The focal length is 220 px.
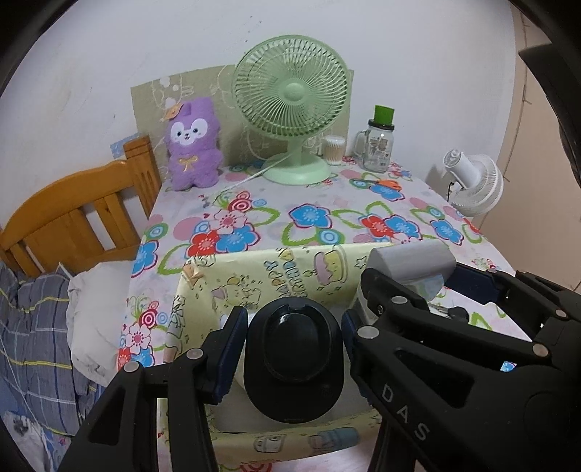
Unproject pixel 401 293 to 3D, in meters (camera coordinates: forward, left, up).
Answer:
(0.092, -0.049, -0.018)

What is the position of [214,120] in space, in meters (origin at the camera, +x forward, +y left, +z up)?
(0.423, 0.180, 0.307)

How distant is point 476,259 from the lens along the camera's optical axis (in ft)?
1.069

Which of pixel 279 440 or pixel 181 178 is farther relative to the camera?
pixel 181 178

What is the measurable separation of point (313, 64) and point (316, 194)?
0.266 m

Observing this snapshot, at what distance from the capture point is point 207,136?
42.0cm

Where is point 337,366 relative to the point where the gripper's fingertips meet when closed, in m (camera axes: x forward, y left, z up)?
(-0.029, -0.023, -0.022)

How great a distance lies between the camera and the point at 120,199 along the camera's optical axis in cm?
49.0

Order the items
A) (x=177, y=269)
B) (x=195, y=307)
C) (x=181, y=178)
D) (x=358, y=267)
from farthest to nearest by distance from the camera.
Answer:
(x=181, y=178) > (x=177, y=269) > (x=358, y=267) > (x=195, y=307)

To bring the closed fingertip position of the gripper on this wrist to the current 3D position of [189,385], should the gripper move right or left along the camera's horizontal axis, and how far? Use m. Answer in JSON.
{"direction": "left", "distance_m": 0.033}

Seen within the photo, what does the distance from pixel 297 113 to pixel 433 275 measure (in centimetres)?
35.1

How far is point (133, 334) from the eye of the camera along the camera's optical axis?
0.218 m

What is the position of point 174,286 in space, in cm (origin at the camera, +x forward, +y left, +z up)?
(27.8, 16.6, -4.5)

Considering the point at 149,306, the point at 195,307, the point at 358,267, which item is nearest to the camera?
the point at 195,307

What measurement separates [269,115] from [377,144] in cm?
31.1

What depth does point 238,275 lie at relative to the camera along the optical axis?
19.5cm

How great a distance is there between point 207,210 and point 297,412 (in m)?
0.395

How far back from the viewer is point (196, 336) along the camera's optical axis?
6.32 inches

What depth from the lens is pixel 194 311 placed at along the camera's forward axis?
168mm

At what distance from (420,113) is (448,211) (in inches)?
17.03

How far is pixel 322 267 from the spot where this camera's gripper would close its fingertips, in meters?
0.081

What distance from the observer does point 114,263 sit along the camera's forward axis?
387 mm

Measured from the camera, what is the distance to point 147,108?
0.377 m

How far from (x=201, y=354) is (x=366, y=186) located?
50.7 centimetres

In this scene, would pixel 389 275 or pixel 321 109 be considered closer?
pixel 389 275

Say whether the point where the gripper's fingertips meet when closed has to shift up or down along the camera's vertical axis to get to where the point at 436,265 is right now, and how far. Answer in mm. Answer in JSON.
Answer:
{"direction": "up", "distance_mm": 28}

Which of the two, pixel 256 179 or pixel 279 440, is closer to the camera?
pixel 279 440
